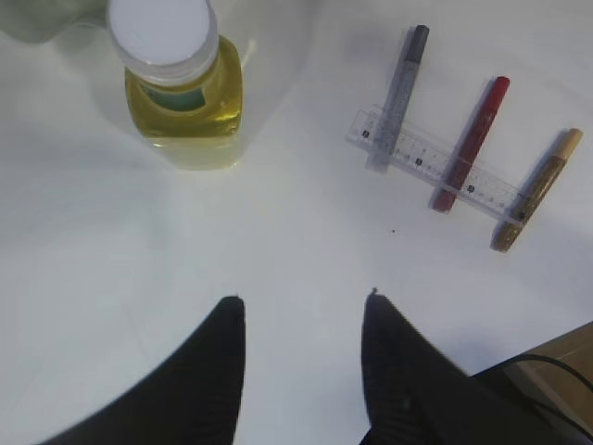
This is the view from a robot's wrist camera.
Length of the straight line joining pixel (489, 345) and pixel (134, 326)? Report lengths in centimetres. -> Taking depth into account, pixel (489, 345) and pixel (134, 326) are 29.7 centimetres apart.
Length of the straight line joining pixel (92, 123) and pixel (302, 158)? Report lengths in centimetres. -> Taking depth into account, pixel (92, 123) and pixel (302, 158) are 16.9 centimetres apart.
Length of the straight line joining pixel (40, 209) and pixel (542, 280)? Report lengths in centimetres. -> Taking depth into account, pixel (40, 209) and pixel (542, 280) are 42.1 centimetres apart.
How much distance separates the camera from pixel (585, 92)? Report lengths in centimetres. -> In this image, the depth of pixel (585, 92) is roughly 41.5 centimetres.
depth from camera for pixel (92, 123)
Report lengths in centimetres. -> Pixel (92, 123) has a depth from the camera of 36.1 centimetres.
